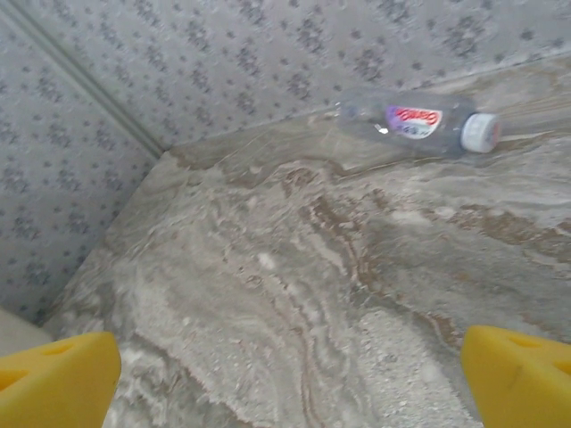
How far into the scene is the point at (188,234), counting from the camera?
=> about 502 millimetres
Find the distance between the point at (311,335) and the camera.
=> about 296 millimetres
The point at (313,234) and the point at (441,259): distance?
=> about 134 millimetres
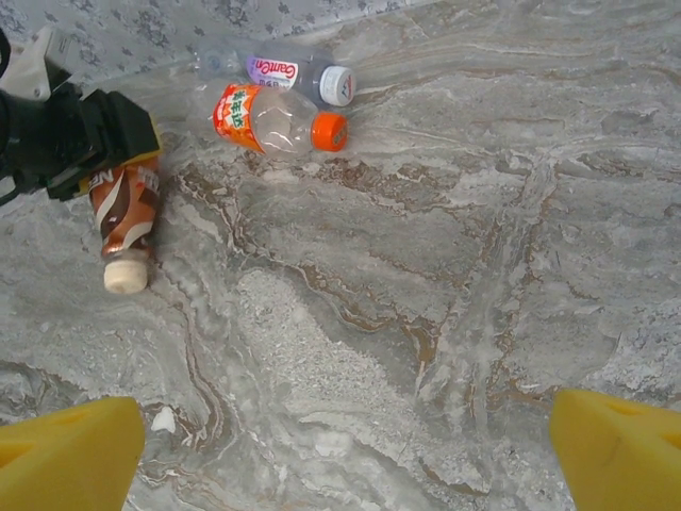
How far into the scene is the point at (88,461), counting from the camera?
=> about 76 millimetres
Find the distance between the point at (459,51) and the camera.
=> about 376 millimetres
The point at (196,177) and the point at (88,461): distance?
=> about 371 millimetres
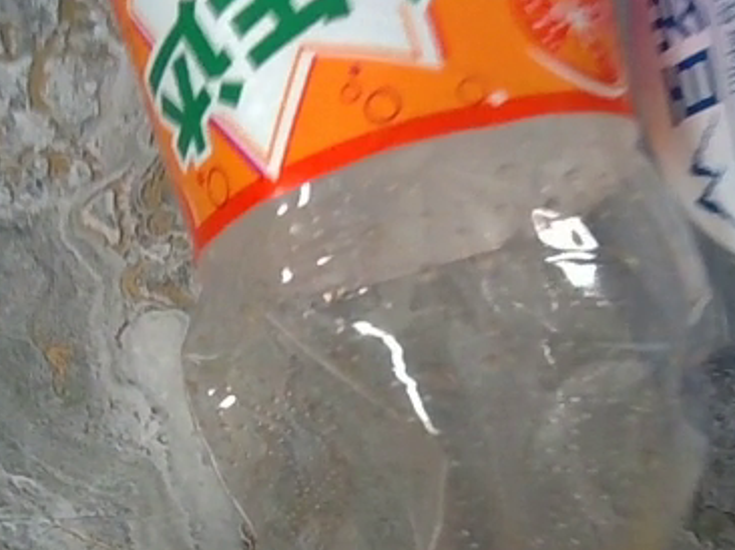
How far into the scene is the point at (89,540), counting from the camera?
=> about 112 millimetres
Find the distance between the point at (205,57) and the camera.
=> about 69 millimetres
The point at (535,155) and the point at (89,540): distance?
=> about 86 millimetres
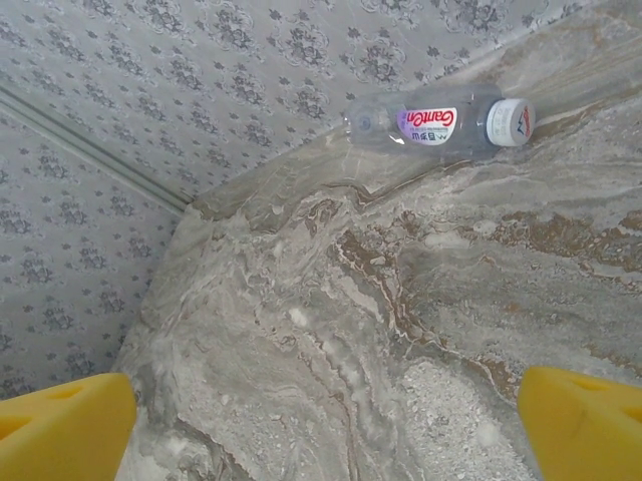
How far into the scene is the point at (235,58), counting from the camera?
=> about 483 millimetres
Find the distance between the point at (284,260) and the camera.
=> about 439 millimetres
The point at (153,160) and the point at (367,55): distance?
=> about 481 millimetres
